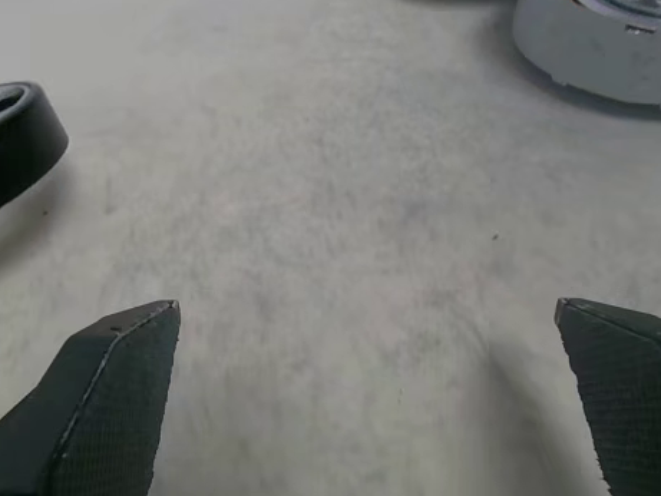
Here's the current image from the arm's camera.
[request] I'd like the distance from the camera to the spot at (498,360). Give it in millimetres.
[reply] About 120 millimetres.
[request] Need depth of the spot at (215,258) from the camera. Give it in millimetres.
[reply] About 144 millimetres.
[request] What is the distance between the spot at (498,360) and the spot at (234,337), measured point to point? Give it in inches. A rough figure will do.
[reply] About 2 inches.
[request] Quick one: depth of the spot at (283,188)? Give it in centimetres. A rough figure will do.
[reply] About 16 centimetres.
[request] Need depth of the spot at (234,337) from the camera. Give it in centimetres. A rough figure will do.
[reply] About 13 centimetres.
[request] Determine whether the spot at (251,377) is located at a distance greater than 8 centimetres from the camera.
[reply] Yes.
